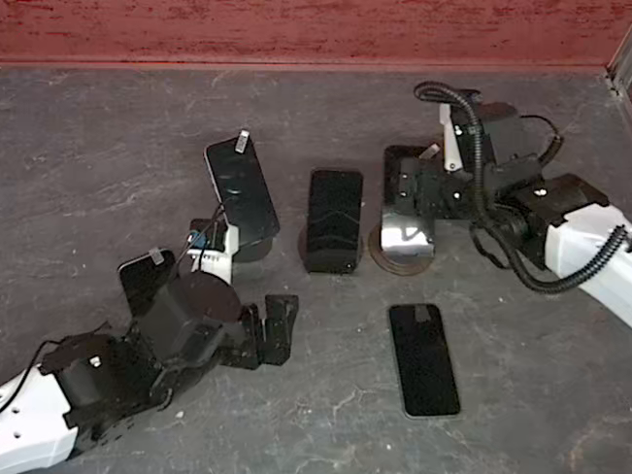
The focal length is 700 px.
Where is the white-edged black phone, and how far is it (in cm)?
(428, 381), 88.5 cm
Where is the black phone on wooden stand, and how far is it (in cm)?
(334, 196), 95.1 cm
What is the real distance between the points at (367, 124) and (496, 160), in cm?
49.9
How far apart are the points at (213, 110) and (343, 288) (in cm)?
37.9
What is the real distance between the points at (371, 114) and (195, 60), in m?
0.331
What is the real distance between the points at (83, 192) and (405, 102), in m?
0.552
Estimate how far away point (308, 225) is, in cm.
94.4
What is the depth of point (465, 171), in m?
0.697
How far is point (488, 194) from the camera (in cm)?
66.0
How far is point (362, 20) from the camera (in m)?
1.183
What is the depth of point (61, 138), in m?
1.139
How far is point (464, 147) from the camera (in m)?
0.688
